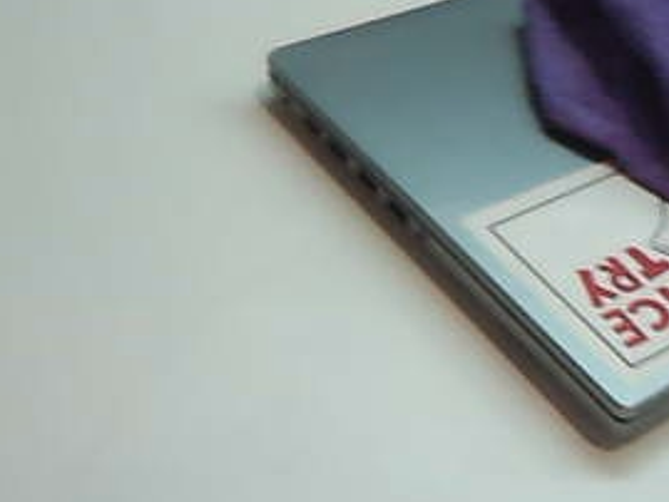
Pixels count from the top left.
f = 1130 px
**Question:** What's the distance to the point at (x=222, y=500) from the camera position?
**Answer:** 33.5 cm

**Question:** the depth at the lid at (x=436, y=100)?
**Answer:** 44.8 cm

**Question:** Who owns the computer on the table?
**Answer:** Can't tell from the photo.

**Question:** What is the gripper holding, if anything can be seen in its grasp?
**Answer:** No gripper is visible, so I can't tell.

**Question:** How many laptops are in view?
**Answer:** One.

